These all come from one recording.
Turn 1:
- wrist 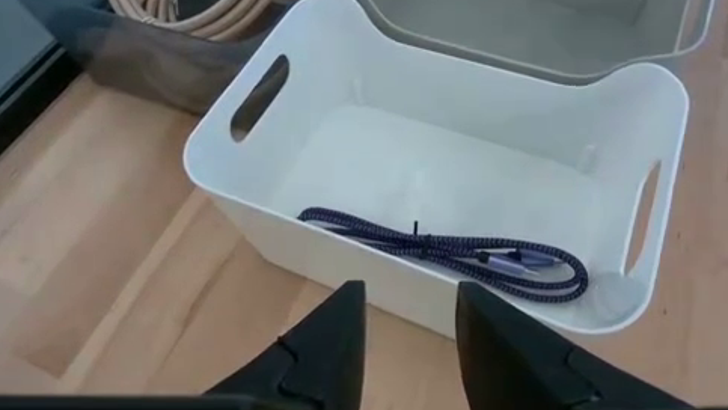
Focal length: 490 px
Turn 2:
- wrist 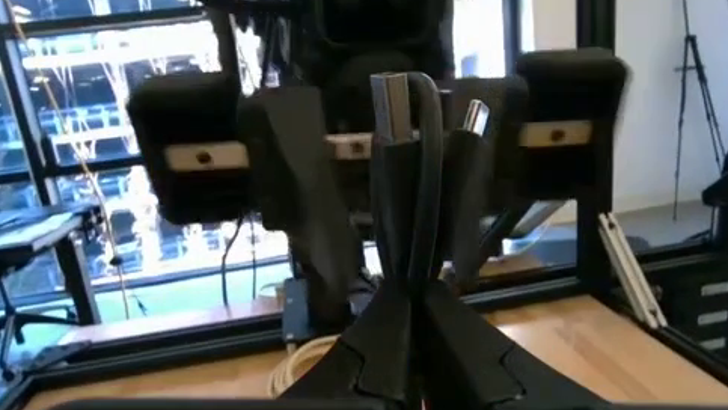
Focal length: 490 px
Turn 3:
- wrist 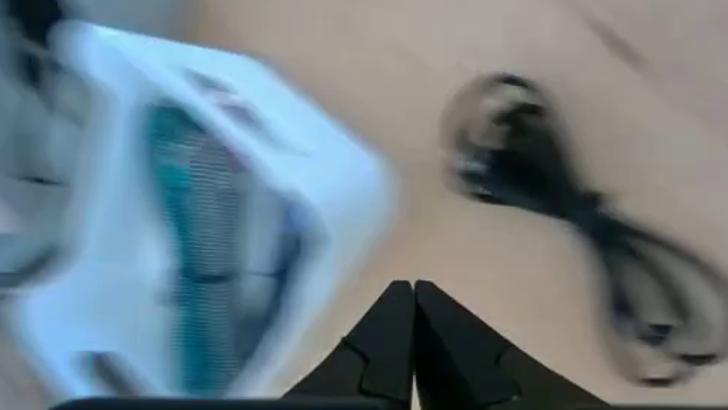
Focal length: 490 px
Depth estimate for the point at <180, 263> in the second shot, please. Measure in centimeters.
316.4
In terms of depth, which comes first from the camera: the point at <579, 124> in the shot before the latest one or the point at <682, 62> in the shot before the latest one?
point at <579, 124> in the shot before the latest one
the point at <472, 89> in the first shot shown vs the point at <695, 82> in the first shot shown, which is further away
point at <695, 82> in the first shot shown
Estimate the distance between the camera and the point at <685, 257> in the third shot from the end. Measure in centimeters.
25.6
